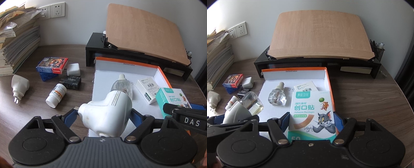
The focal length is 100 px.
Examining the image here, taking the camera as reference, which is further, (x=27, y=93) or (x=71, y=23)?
(x=71, y=23)

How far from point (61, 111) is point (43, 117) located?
48mm

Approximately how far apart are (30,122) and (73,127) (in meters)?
0.13

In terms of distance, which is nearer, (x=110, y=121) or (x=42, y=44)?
(x=110, y=121)

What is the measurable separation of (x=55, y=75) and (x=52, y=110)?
4.92 inches

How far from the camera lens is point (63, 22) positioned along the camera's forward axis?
1.263 ft

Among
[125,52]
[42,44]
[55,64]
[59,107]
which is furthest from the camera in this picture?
[42,44]

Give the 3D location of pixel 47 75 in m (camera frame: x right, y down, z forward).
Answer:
(-0.174, -0.039, 0.262)

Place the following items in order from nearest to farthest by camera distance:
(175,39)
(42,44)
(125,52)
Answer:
(125,52) → (175,39) → (42,44)

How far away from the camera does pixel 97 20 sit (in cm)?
38.3

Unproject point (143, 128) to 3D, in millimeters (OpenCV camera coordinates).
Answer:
(34, 34, 73)

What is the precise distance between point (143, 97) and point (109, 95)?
0.573 feet

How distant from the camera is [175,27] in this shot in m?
0.33

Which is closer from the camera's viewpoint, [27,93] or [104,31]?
[27,93]

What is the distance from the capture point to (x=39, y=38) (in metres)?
0.42

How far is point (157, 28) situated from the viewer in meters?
0.31

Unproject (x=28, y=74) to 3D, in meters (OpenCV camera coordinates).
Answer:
(-0.283, -0.052, 0.282)

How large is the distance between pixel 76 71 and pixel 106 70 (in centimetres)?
10.0

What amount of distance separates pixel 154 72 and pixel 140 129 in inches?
12.08

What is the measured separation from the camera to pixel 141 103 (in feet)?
0.79

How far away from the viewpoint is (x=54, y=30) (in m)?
0.41

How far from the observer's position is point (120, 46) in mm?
266

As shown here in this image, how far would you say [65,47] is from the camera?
43.8 centimetres
